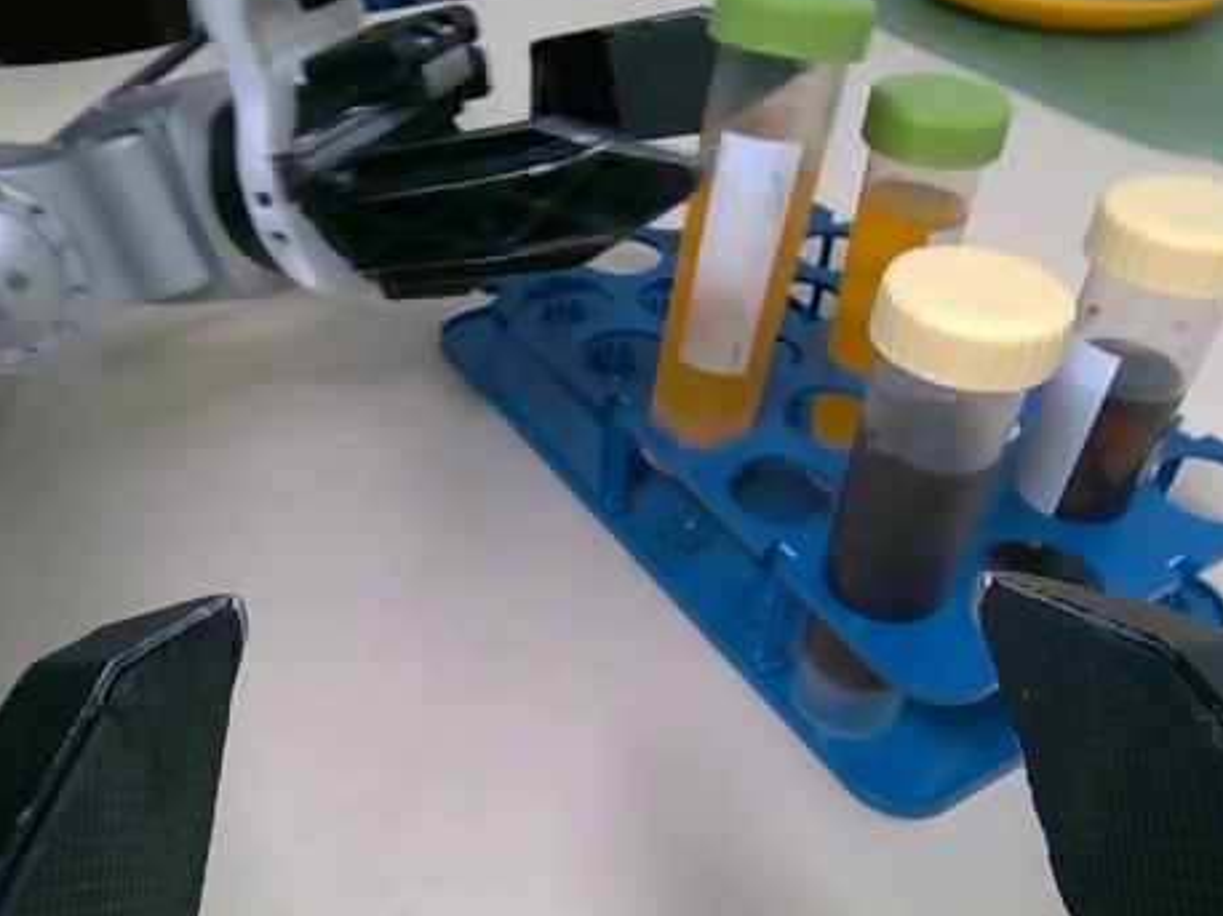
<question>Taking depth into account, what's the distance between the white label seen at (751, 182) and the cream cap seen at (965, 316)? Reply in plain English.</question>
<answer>The vector from the white label seen at (751, 182) to the cream cap seen at (965, 316) has a length of 6.5 cm.</answer>
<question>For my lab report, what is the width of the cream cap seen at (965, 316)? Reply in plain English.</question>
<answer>The real-world width of the cream cap seen at (965, 316) is close to 3.2 cm.</answer>
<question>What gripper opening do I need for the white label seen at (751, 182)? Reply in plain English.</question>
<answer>The breadth of the white label seen at (751, 182) is about 1.7 cm.</answer>
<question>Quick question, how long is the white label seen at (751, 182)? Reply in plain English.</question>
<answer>At full length, the white label seen at (751, 182) measures close to 5.4 cm.</answer>
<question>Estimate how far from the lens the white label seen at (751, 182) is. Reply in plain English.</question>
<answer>The distance between the camera and the white label seen at (751, 182) comes out to 22.9 cm.</answer>
